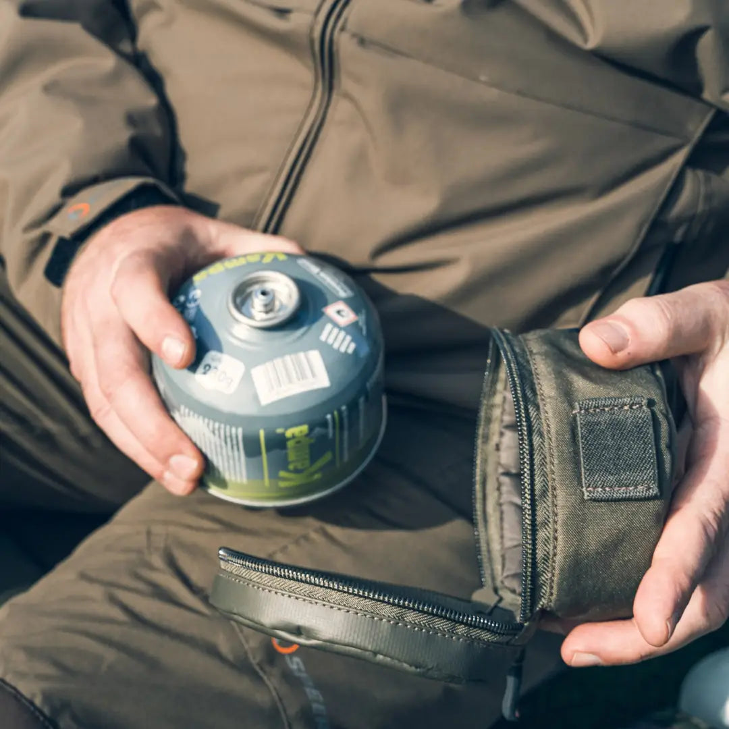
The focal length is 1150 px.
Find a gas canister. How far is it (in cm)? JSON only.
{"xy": [277, 376], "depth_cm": 51.7}
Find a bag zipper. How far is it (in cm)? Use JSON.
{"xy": [364, 590], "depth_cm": 45.4}
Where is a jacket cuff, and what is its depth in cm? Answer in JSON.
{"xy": [98, 216], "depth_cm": 59.7}
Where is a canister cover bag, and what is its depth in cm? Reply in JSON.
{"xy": [526, 522], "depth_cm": 48.1}
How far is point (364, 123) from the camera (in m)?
0.579
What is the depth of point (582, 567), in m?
0.482
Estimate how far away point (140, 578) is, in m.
0.547
